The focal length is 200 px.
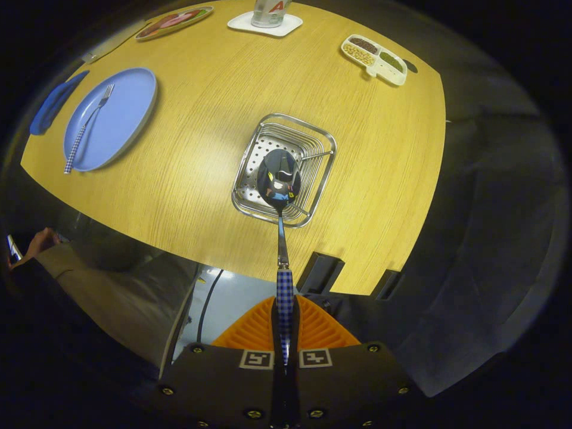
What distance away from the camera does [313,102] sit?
9.87 inches

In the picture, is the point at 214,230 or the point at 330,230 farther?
the point at 330,230

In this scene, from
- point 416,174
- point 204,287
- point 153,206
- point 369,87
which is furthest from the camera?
point 204,287

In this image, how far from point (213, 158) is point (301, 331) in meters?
0.246

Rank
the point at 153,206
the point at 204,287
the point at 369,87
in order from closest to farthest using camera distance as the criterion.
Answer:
the point at 153,206, the point at 369,87, the point at 204,287

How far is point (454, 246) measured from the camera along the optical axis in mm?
395

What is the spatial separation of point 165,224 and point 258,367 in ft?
0.834

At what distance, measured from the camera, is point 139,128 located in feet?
0.614

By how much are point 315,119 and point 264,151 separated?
0.319ft

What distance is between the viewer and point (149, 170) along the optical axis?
223 mm

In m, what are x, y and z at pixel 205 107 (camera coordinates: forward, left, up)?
(0.222, 0.115, 0.176)

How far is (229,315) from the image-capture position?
3.150 ft

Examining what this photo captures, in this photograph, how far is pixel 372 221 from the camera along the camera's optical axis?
309 mm

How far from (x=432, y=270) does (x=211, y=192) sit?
0.626m

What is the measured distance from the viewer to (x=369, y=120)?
0.274m

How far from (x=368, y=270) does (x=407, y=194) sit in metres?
0.180

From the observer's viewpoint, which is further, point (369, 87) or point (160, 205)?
point (369, 87)

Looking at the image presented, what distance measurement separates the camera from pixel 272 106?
0.242 m

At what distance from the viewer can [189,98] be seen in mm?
212

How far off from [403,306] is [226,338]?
2.229 ft

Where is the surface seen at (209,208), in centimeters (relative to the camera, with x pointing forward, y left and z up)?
(25.3, 10.5, 1.0)

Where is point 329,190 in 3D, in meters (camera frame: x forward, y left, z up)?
(0.283, -0.065, 0.040)

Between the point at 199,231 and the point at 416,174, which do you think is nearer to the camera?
the point at 199,231
